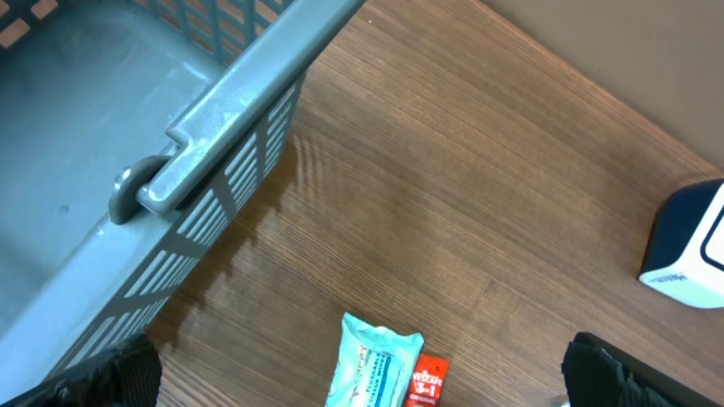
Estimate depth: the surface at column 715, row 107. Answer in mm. 440 millimeters
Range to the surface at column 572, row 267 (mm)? 433 millimeters
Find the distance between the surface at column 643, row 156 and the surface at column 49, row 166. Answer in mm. 614 millimeters
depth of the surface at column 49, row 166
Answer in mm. 346 millimeters
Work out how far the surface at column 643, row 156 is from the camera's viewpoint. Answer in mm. 480 millimeters
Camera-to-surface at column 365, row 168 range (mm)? 419 millimeters
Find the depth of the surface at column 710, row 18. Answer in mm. 373 millimeters
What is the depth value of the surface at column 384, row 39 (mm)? 457 millimeters
